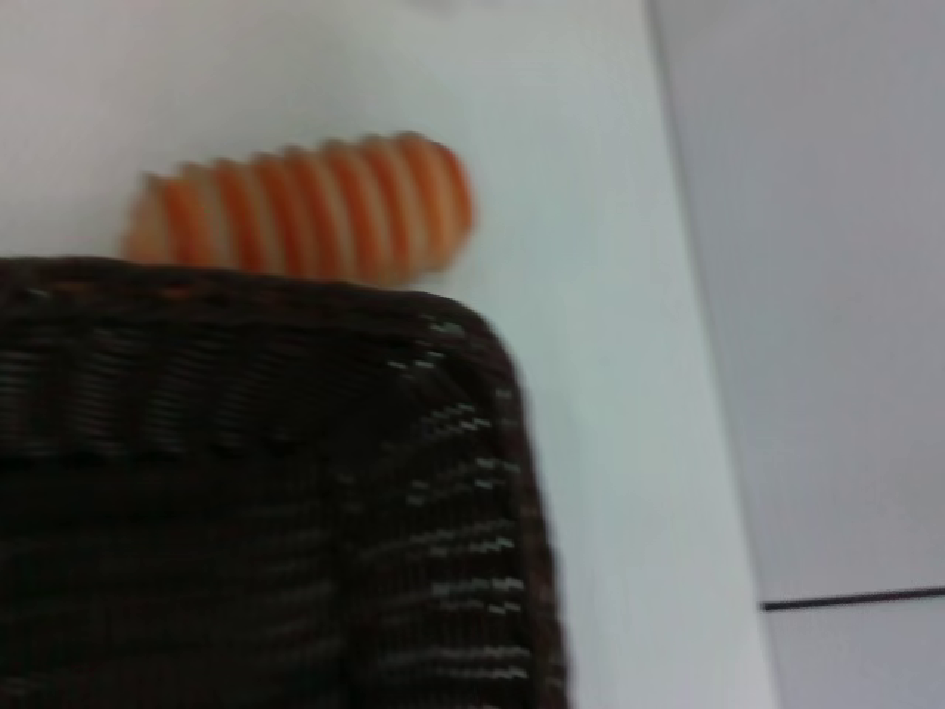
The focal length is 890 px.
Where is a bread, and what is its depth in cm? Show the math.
Position in the image: (303, 207)
Edge pixels: (124, 235), (472, 202)
Size in the image = √((472 − 124)² + (235 − 202)²) = 350 px
True size ≈ 14.7 cm
Depth = focal length × true size ÷ size in the image = 890 × 14.7 ÷ 350 = 37.4 cm
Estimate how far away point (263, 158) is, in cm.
35.6
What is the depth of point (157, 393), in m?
0.287
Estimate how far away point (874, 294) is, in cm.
41.3
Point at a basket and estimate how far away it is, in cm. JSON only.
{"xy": [253, 489], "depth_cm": 33.3}
